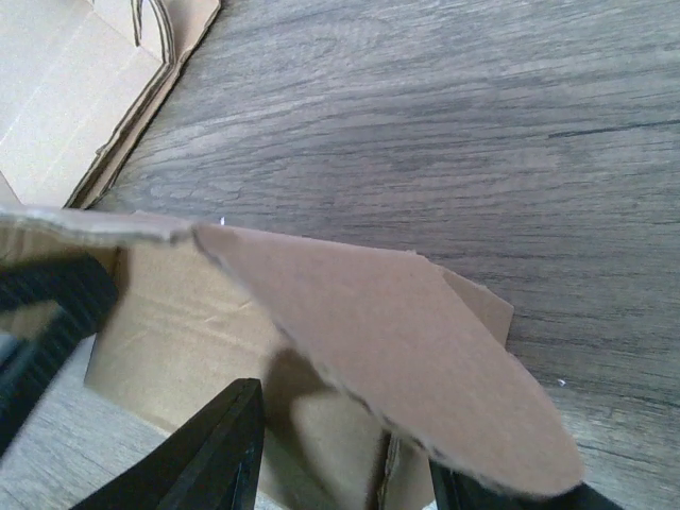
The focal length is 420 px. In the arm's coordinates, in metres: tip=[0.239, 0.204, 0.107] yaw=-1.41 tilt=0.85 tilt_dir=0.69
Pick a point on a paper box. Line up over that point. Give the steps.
Paper box: at (88, 69)
Going straight down, the gripper lands at: (344, 404)
Error right in the picture ≈ -0.298 m
Error up in the picture ≈ 0.261 m
Picture right, in the arm's axes = (cos(yaw), sin(yaw)) = (cos(-1.41), sin(-1.41)) = (0.160, -0.987)
Picture up, in the arm's axes = (-sin(yaw), cos(yaw)) = (0.987, 0.160)
Move = error right * picture right + error up * picture up = -0.298 * (0.160, -0.987) + 0.261 * (0.987, 0.160) = (0.210, 0.336) m
New position = tip + move = (0.239, 0.204) + (0.210, 0.336) = (0.449, 0.540) m
Distance to move = sqrt(0.210^2 + 0.336^2) = 0.396 m
Lined up before the move (within 0.02 m)? 0.396 >= 0.02, so no
